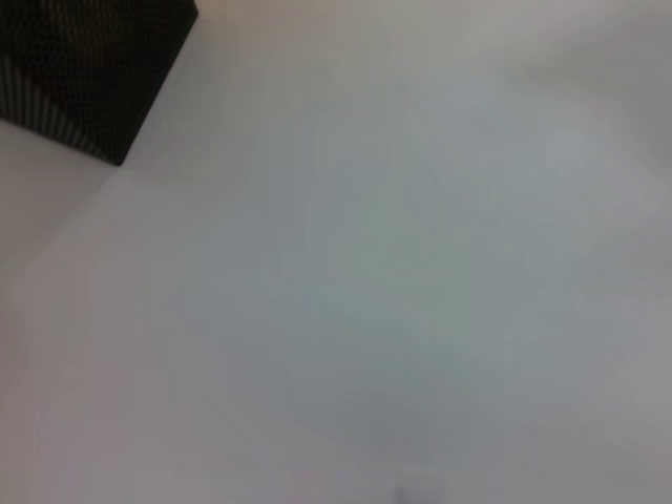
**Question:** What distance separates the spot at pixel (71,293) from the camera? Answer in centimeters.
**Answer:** Depth: 23.3 cm.

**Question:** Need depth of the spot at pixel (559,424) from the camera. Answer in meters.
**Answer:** Maybe 0.218 m.

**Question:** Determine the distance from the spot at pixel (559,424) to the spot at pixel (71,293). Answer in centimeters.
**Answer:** Best guess: 17.7 cm.

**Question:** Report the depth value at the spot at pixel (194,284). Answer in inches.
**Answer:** I'd say 9.2 in.

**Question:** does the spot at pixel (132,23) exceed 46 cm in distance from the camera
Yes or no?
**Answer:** No

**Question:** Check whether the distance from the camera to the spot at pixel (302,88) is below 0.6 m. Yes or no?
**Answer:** Yes

